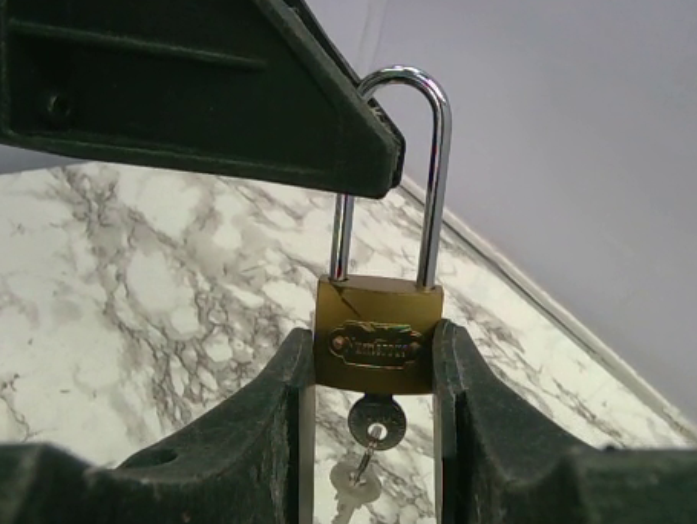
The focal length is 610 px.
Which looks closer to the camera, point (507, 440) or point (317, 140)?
point (507, 440)

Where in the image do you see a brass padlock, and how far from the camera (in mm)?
(379, 336), 140 mm

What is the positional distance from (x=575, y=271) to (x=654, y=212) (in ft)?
0.388

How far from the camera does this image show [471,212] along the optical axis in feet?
2.525

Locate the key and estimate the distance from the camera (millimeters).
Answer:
(377, 423), 145 millimeters

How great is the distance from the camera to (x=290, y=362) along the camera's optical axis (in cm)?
11.6

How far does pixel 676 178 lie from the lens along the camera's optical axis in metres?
0.563

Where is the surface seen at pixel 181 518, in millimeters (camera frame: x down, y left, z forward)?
(20, 13, 49)

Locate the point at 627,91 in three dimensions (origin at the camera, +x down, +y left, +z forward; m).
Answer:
(-0.171, -0.279, 0.578)

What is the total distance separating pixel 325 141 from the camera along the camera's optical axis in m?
0.131

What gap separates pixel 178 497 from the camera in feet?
0.147

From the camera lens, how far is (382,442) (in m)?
0.146

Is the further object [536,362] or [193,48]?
[536,362]

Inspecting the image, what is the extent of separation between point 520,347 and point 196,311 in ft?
1.068

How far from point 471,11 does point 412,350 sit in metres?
0.654

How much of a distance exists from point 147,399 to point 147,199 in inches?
9.92

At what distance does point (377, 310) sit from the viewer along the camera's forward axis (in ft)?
0.459

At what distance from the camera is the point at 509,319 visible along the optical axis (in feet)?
2.138

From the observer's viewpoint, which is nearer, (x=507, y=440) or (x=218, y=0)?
(x=507, y=440)
